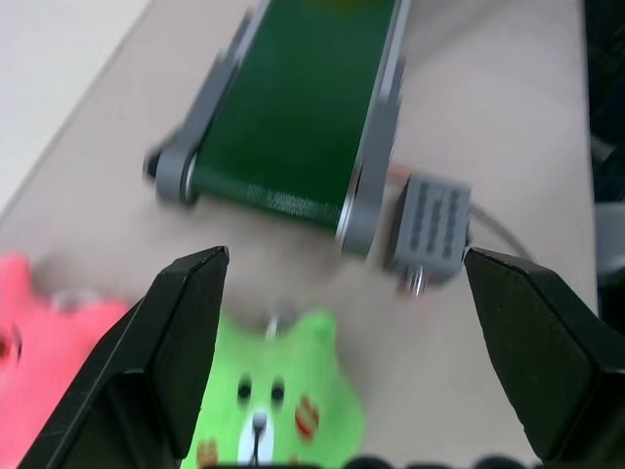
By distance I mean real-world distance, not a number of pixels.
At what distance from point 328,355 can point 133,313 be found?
136mm

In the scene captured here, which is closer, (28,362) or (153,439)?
(153,439)

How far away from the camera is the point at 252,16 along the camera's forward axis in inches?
9.67

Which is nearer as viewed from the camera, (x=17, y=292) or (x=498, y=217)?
(x=17, y=292)

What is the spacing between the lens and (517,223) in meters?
0.268

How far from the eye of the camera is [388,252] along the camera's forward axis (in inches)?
9.94

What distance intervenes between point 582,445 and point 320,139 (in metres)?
0.175

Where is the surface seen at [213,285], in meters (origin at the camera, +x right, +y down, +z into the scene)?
(-0.023, 0.012, 0.091)

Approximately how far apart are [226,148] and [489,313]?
0.155m

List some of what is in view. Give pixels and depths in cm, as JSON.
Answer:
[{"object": "green toy", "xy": [269, 411], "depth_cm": 16.8}]

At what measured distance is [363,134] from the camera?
21.2cm

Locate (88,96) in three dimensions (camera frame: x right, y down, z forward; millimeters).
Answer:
(-172, -109, 295)

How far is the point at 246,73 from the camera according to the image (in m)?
0.225

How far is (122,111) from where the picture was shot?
291mm

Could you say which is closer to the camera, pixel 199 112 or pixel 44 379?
pixel 44 379

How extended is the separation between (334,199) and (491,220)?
13.6 centimetres

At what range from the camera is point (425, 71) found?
32.2 cm

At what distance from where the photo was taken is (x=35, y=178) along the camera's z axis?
0.264 metres
